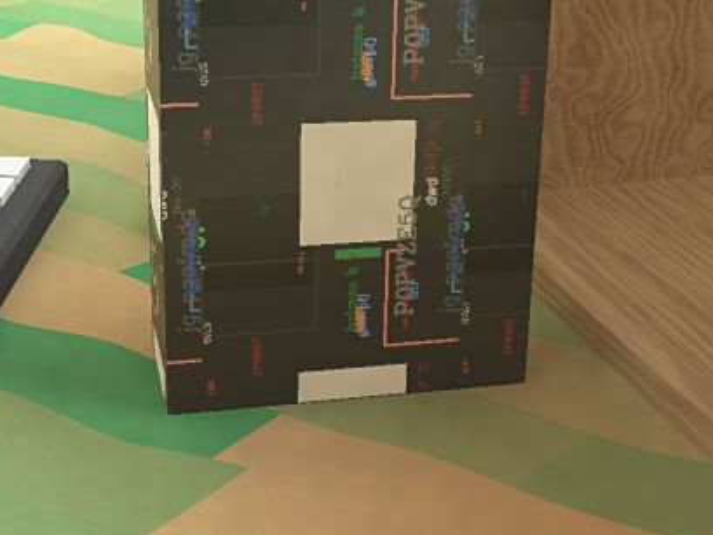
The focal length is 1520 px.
the spot at (550, 86) vs the spot at (396, 25) farther	spot at (550, 86)
the spot at (396, 25) / the spot at (354, 203) distance (millimetres)	43
camera-to-spot at (424, 211) distance (millimetres)	358
the spot at (427, 485) or the spot at (562, 365) nearer camera	spot at (427, 485)
